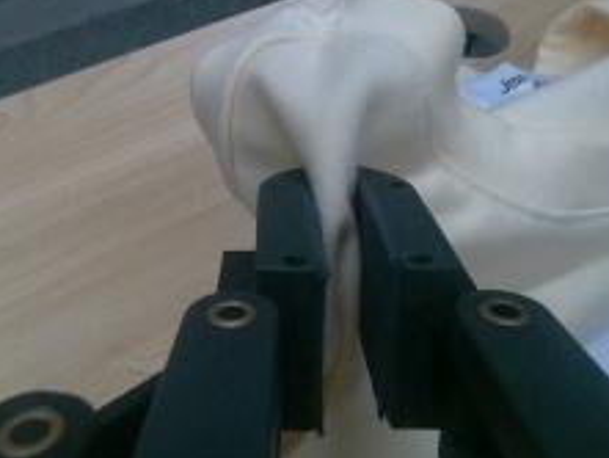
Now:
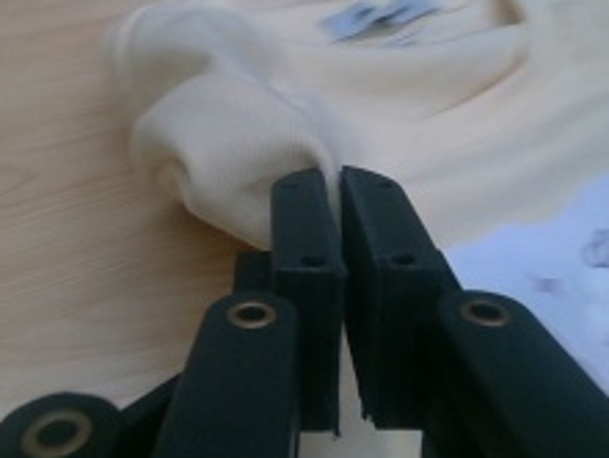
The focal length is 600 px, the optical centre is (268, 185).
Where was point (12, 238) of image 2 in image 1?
hidden
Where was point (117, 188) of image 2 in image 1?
hidden
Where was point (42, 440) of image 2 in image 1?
on the gripper
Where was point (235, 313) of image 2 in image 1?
on the gripper
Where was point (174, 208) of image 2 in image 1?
hidden
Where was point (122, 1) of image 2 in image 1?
[216, 191]
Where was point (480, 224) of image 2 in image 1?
hidden
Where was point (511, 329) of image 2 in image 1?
on the gripper
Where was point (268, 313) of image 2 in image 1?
on the gripper
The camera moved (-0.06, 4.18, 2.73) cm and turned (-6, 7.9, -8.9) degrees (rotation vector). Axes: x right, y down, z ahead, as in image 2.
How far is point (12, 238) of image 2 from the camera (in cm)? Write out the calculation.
Match in image 1: hidden, so can't triangulate
Depth ~ 17.7 cm
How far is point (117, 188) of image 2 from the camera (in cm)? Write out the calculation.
Match in image 1: hidden, so can't triangulate
Depth ~ 19.3 cm
